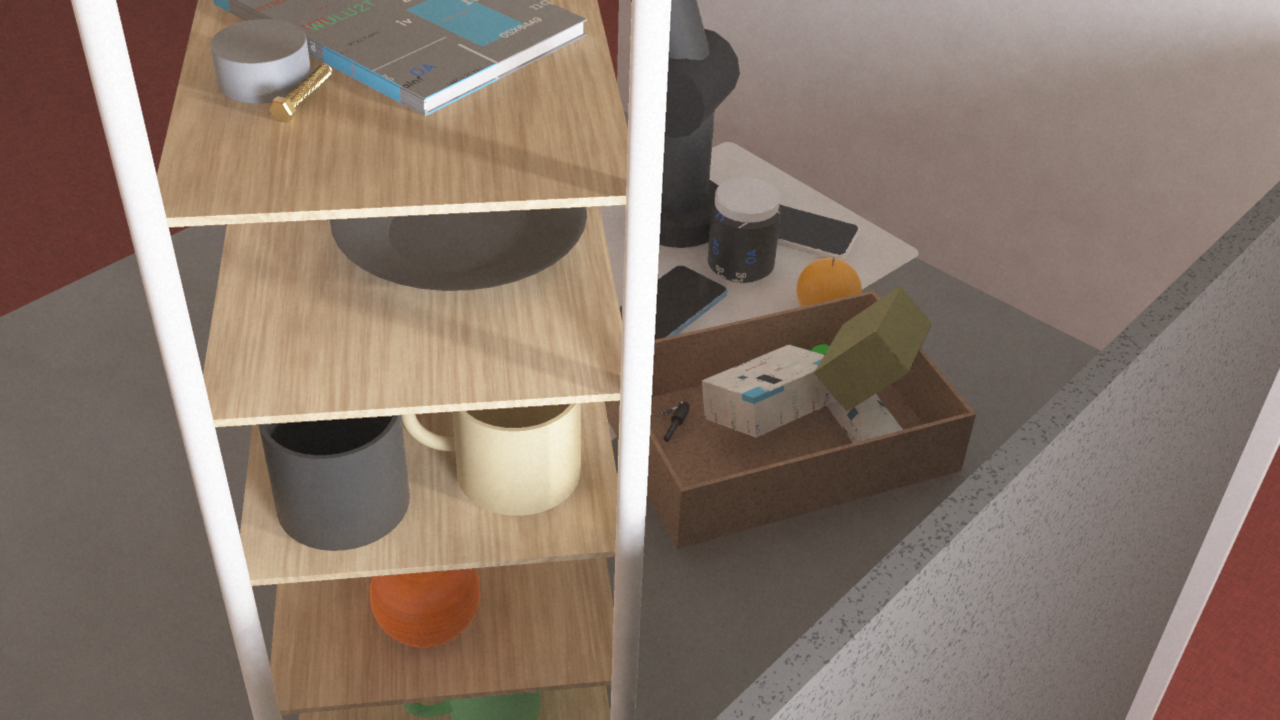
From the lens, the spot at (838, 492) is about one hundred thirty centimetres away.
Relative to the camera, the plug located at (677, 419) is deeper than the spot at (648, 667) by twenty-one centimetres.
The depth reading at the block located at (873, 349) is one hundred twenty-six centimetres.
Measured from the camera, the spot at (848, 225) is one hundred sixty-five centimetres away.
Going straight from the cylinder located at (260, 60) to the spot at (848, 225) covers one hundred centimetres.
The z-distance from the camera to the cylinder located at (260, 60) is seventy-six centimetres.
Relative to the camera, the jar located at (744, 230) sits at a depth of one hundred fifty-one centimetres.
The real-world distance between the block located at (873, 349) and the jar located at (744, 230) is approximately thirty centimetres.
